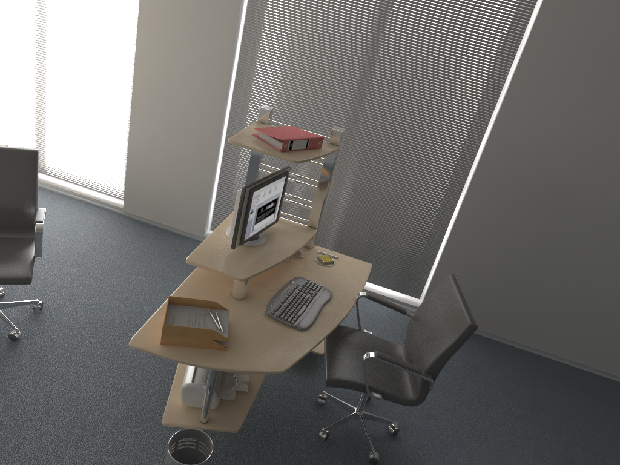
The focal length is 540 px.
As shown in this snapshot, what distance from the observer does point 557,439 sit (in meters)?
3.62

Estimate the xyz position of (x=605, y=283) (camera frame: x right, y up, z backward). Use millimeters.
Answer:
(2258, -387, -4107)

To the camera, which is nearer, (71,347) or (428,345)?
(428,345)

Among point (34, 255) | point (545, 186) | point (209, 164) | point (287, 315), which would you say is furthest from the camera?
point (209, 164)

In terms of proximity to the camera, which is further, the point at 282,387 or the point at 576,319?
the point at 576,319

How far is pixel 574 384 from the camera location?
13.8ft

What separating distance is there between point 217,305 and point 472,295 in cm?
250

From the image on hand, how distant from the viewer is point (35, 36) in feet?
14.7

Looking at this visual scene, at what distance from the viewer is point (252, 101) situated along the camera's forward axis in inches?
168

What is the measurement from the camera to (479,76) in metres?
3.80

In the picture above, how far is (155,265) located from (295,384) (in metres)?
1.59

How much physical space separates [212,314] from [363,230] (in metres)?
2.10

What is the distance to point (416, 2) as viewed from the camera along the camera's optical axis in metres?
3.70

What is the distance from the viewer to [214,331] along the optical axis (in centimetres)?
249

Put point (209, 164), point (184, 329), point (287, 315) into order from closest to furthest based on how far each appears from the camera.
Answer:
point (184, 329), point (287, 315), point (209, 164)

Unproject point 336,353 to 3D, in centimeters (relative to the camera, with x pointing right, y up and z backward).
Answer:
(15, -68, -302)

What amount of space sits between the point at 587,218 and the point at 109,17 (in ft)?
13.0

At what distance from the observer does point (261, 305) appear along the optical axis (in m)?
2.93

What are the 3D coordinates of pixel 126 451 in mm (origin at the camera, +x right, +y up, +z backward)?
(-956, -1139, -2793)

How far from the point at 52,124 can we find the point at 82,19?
100 cm

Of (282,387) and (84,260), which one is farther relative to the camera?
(84,260)

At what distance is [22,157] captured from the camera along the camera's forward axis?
323cm

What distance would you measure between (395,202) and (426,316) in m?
1.46
